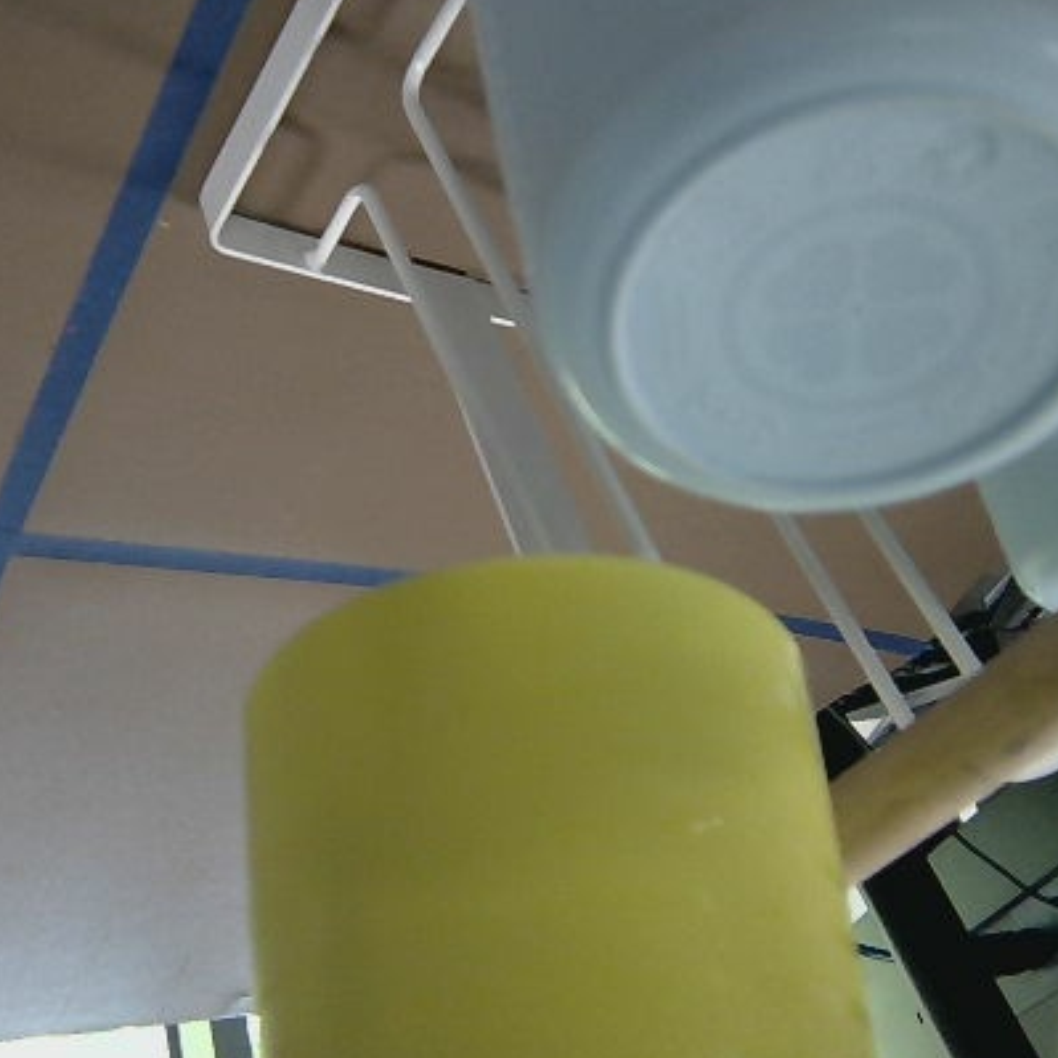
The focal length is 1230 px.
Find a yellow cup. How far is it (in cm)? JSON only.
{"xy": [544, 865], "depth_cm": 10.2}
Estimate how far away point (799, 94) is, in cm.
9.4
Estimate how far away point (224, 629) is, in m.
0.402
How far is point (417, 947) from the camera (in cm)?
10.3
